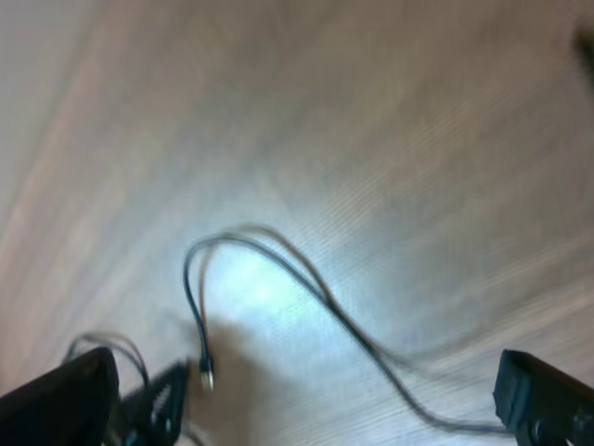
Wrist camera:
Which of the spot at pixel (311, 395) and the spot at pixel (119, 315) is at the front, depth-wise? The spot at pixel (311, 395)
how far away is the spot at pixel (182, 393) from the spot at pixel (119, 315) 15.3 cm
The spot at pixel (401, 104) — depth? 28.3 cm
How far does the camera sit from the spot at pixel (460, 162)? 26.5 cm
